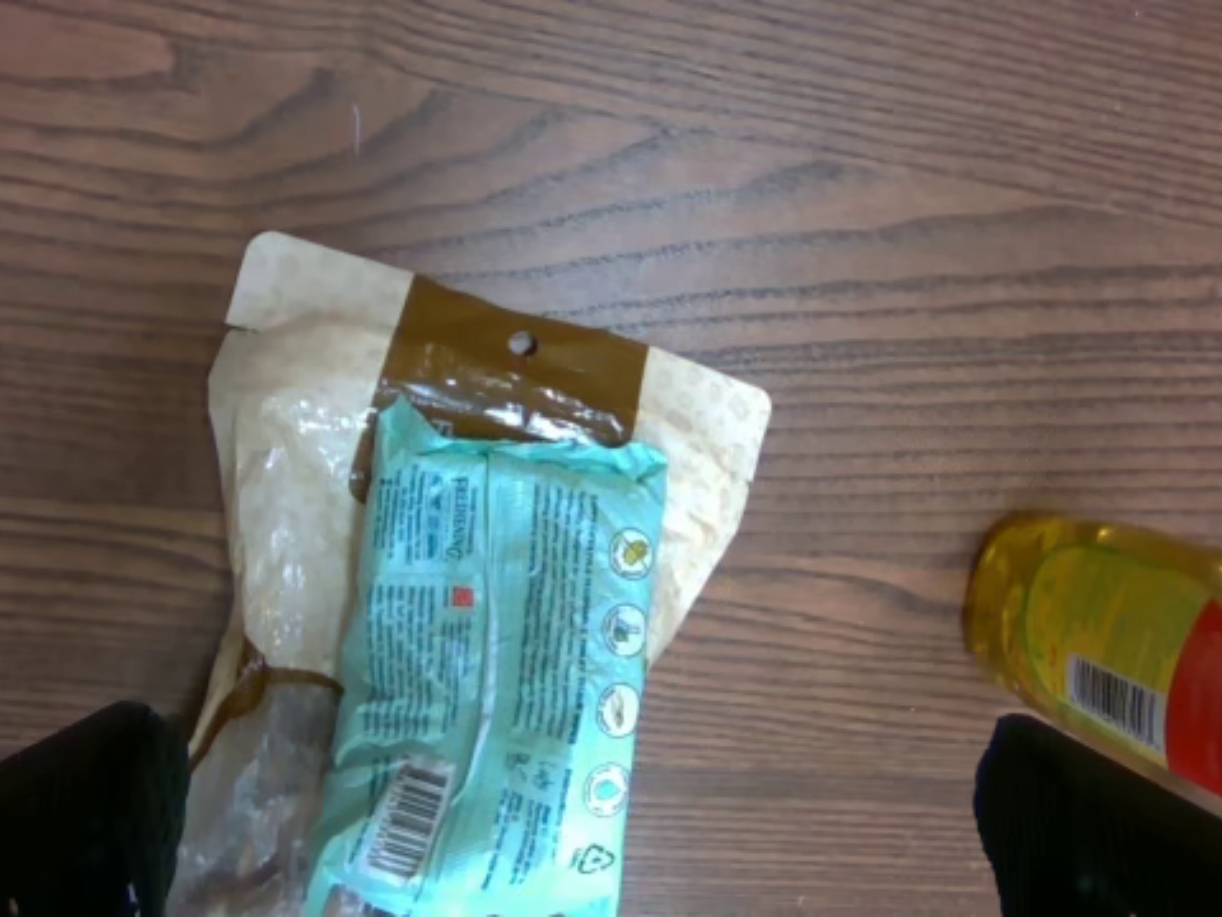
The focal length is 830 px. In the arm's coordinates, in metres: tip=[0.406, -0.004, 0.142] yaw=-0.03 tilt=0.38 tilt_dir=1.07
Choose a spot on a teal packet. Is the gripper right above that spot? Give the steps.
Teal packet: at (507, 551)
Spot straight below the gripper: (487, 546)
Gap right in the image ≈ 0.004 m
Gap up in the image ≈ -0.002 m
Image right, in the arm's axes = (cos(yaw), sin(yaw)) = (cos(-0.03), sin(-0.03)) = (1.000, -0.030)
Image up, in the arm's axes = (-sin(yaw), cos(yaw)) = (0.030, 1.000)
Move = gap right × image right + gap up × image up = 0.004 × (1.000, -0.030) + (-0.002) × (0.030, 1.000) = (0.004, -0.002) m
Target = tip + move = (0.406, -0.004) + (0.004, -0.002) = (0.410, -0.006) m
Length of the move = √(0.004² + (-0.002)²) = 0.004 m
Lined up (within 0.02 m)? 0.004 < 0.02, so yes
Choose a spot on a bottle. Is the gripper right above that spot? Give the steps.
Bottle: at (1131, 625)
Spot straight below the gripper: (487, 546)
Gap right in the image ≈ 0.173 m
Gap up in the image ≈ -0.025 m
Image right, in the arm's axes = (cos(yaw), sin(yaw)) = (cos(-0.03), sin(-0.03)) = (1.000, -0.030)
Image up, in the arm's axes = (-sin(yaw), cos(yaw)) = (0.030, 1.000)
Move = gap right × image right + gap up × image up = 0.173 × (1.000, -0.030) + (-0.025) × (0.030, 1.000) = (0.172, -0.030) m
Target = tip + move = (0.406, -0.004) + (0.172, -0.030) = (0.578, -0.034) m
Length of the move = √(0.172² + (-0.030)²) = 0.175 m
Lined up (within 0.02 m)? 0.175 ≥ 0.02, so no
